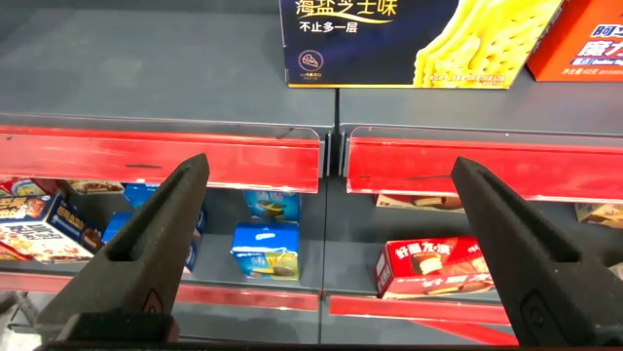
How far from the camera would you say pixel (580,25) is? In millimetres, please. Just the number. 200
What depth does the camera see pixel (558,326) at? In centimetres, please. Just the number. 7.1
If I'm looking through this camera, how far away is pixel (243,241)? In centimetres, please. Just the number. 47.5
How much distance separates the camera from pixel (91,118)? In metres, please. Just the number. 0.224
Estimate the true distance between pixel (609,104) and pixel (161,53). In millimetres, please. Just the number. 339
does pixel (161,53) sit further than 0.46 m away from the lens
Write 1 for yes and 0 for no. 0
